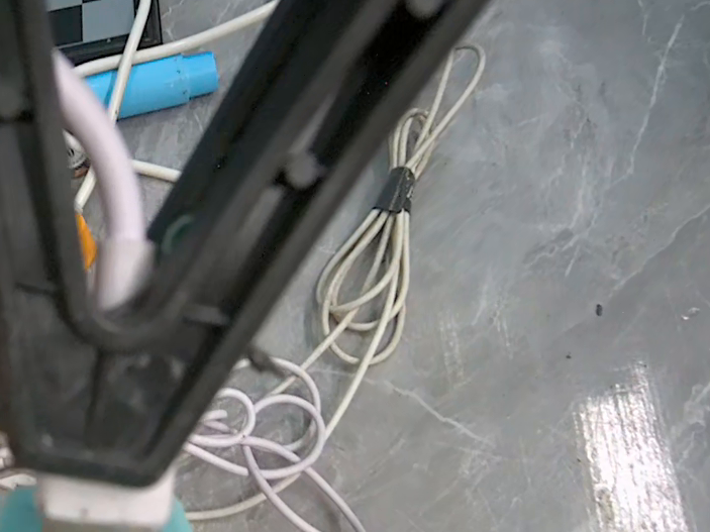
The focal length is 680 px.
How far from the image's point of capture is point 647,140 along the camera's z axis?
472 mm

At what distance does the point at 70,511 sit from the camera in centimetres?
5.9

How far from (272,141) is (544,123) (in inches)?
17.00

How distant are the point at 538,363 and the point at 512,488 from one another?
6.3cm

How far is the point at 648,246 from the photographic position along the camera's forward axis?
43.8 cm

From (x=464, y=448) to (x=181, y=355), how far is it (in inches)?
12.85

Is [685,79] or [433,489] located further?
[685,79]

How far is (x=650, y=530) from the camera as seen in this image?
36.7 cm

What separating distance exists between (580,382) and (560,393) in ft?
0.036

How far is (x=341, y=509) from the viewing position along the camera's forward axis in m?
0.348

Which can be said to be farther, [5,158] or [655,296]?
[655,296]

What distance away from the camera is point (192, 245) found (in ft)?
0.203

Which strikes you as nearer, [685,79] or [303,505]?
[303,505]

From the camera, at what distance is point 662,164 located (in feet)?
1.525

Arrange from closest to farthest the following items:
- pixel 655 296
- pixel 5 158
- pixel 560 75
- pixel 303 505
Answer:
1. pixel 5 158
2. pixel 303 505
3. pixel 655 296
4. pixel 560 75

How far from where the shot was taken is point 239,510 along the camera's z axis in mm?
341

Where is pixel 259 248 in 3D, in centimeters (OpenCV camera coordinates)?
(-0.9, -0.1, 6.3)

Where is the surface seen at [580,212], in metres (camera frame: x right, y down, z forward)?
(0.110, -0.026, 0.444)

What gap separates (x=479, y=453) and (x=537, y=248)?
116 millimetres

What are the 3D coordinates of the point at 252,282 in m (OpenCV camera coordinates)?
(-0.009, 0.001, 0.063)

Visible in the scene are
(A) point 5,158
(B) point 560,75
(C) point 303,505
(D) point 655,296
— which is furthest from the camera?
(B) point 560,75

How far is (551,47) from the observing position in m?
0.503
